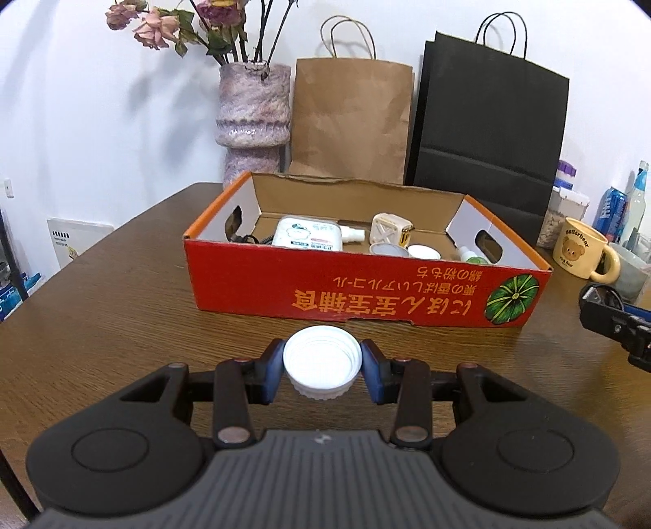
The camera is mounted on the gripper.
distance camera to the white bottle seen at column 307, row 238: 26.2 cm
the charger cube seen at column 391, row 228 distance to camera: 35.6 cm
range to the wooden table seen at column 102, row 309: 23.2 cm
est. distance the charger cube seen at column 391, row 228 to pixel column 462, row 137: 21.1 cm
